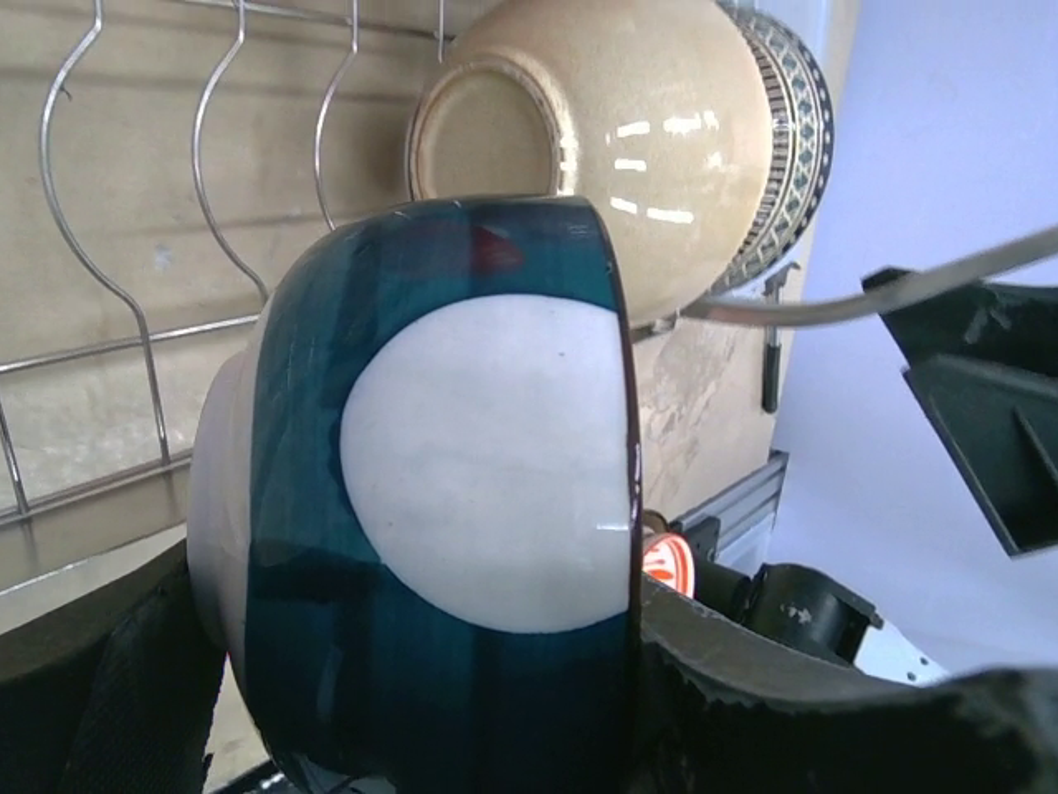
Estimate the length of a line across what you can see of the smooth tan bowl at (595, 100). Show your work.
True size ~ 10.8 cm
Opposite edges: (458, 40), (758, 208)
Size in the image = sqrt((758 - 458)**2 + (208 - 40)**2) = 344 px
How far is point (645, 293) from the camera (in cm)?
22.2
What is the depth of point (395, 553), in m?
0.08
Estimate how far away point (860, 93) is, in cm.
69.5
